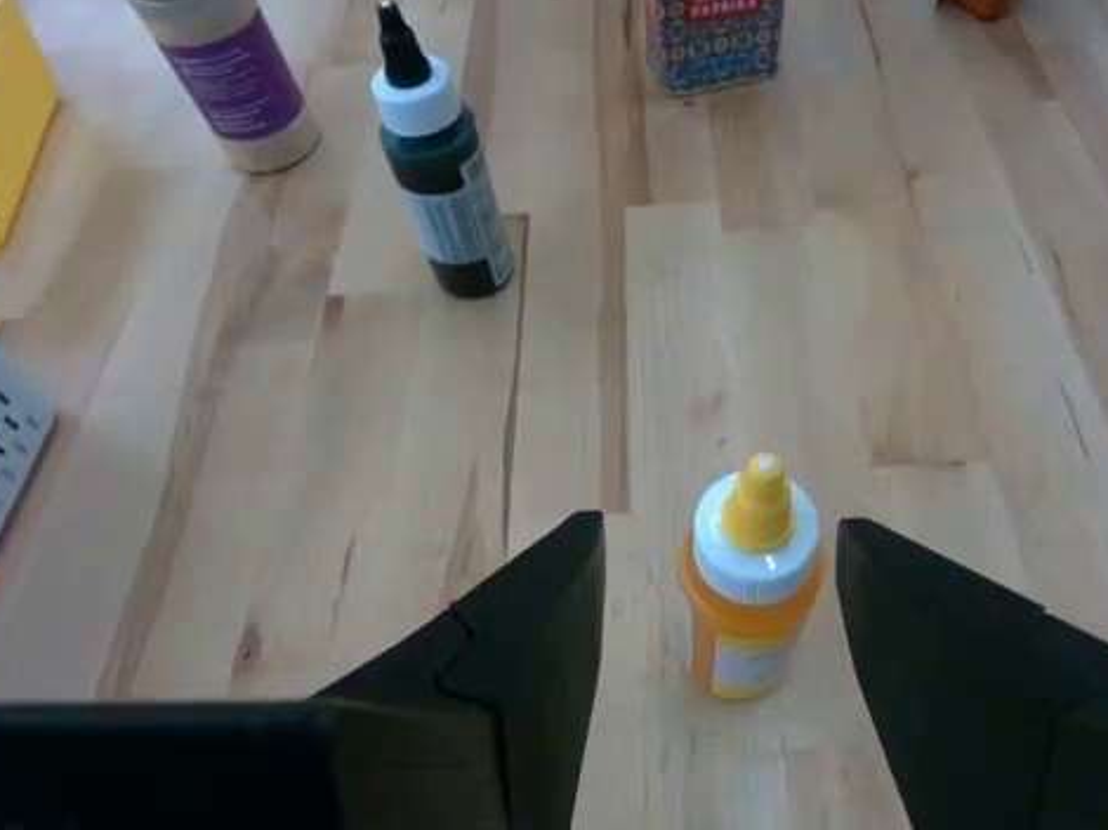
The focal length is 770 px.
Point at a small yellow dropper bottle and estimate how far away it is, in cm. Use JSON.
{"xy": [746, 581], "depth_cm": 16.1}
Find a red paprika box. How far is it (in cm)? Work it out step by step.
Pixel: (713, 29)
Endpoints: (647, 38), (779, 38)
Span in pixels = 779 − 647 = 132 px
Real span ≈ 6.7 cm
Distance from the camera = focal length × real span ÷ span in pixels = 770 × 6.7 ÷ 132 = 39.1 cm
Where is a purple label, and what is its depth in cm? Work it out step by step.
Pixel: (222, 69)
Endpoints: (196, 102), (282, 59)
Span in pixels = √((282 − 196)² + (102 − 59)²) = 96 px
Real span ≈ 4.3 cm
Distance from the camera = focal length × real span ÷ span in pixels = 770 × 4.3 ÷ 96 = 34.5 cm
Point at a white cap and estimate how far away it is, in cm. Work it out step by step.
Pixel: (416, 102)
Endpoints: (378, 109), (456, 89)
Span in pixels = √((456 − 378)² + (109 − 89)²) = 81 px
Real span ≈ 2.7 cm
Distance from the camera = focal length × real span ÷ span in pixels = 770 × 2.7 ÷ 81 = 25.7 cm
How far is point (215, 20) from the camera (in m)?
0.316
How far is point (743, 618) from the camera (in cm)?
17.3
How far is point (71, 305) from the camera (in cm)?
33.3
